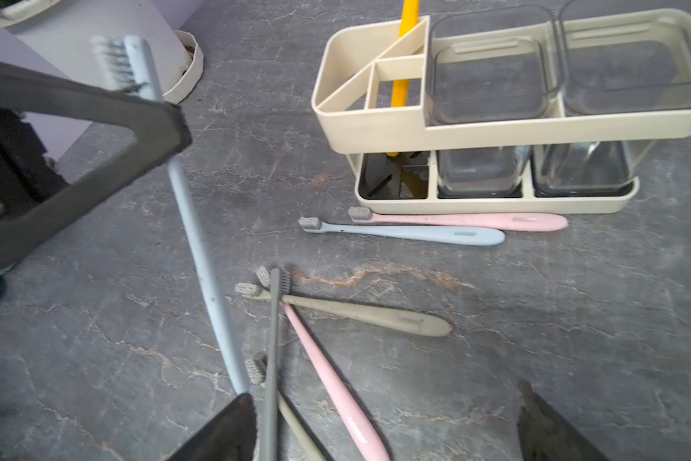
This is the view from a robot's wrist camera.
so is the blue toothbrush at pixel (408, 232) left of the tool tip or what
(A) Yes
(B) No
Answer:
B
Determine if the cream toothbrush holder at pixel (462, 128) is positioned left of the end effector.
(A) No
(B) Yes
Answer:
A
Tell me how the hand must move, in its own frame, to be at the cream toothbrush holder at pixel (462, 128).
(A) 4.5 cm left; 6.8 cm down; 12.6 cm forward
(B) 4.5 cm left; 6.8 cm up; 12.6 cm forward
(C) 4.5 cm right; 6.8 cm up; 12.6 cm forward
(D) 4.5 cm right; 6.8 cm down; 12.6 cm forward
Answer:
C
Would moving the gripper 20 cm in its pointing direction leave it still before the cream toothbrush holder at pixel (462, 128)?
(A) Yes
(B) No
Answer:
B
